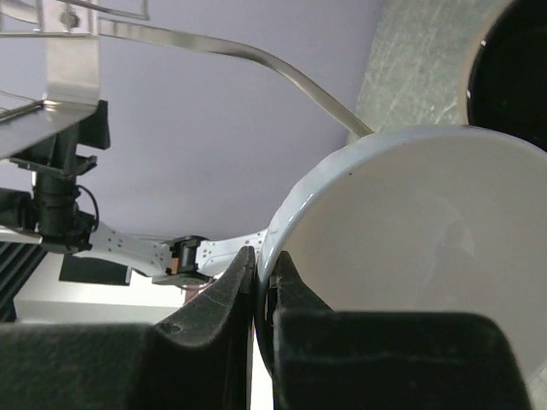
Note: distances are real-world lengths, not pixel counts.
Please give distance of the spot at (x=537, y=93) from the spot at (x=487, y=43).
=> About 5.1 cm.
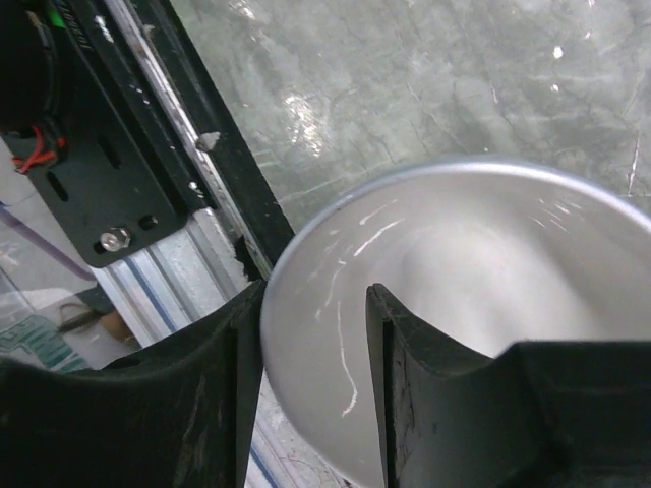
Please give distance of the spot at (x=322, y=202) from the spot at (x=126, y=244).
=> About 10.2 cm.
